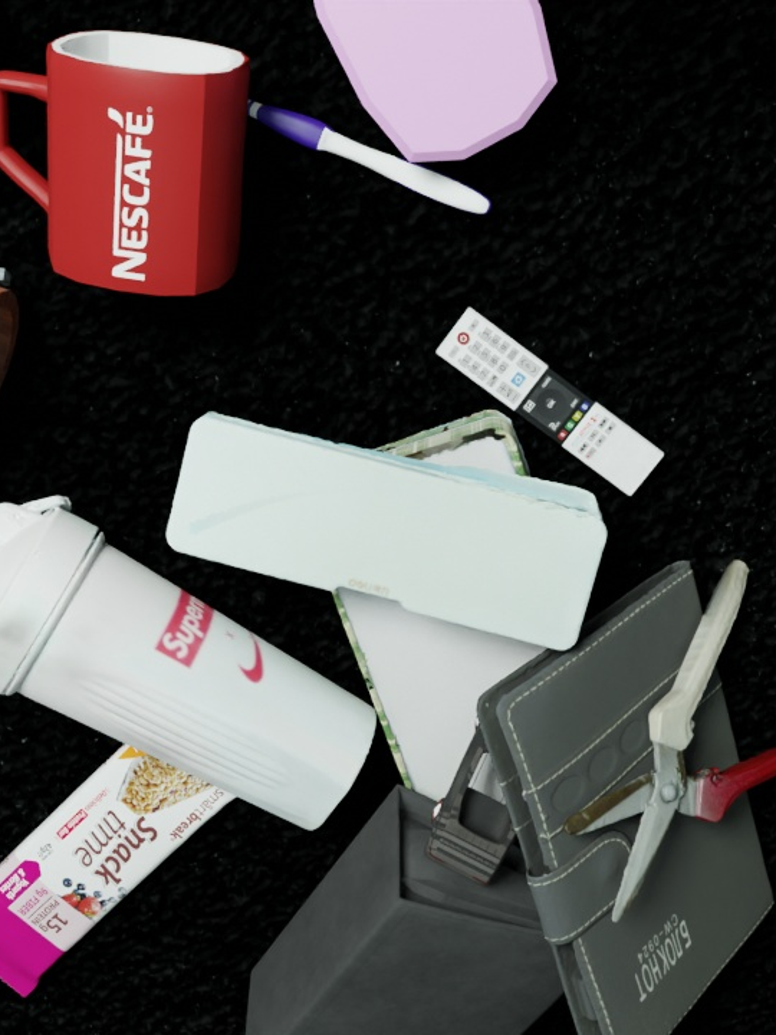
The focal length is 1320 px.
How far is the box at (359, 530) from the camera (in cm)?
61.5
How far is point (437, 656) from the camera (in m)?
0.653
